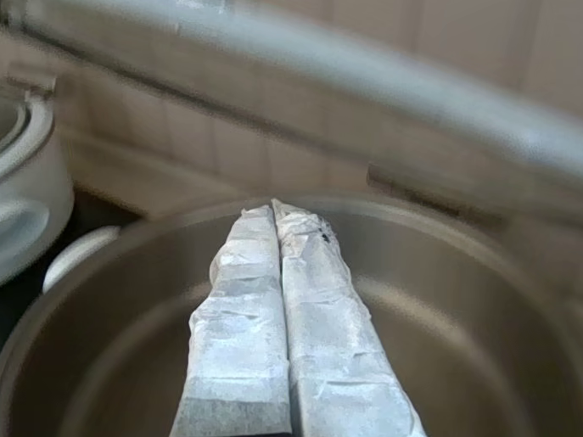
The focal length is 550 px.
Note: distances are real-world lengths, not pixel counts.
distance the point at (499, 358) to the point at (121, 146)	533 mm.
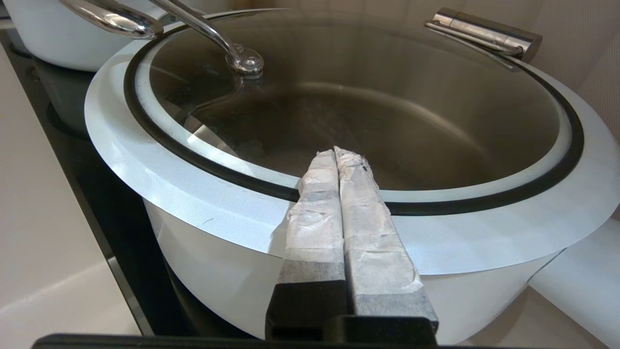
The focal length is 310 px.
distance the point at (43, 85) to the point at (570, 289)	565 mm.
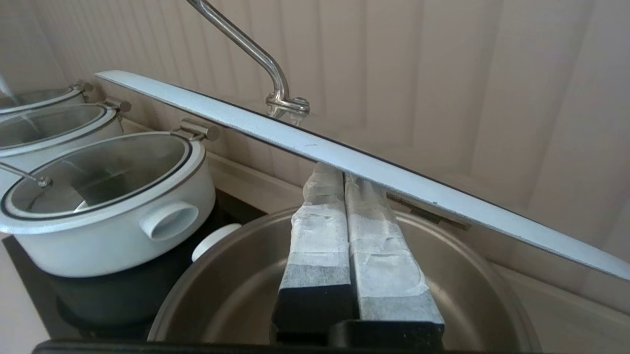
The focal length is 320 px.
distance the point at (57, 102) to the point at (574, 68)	1273 mm.
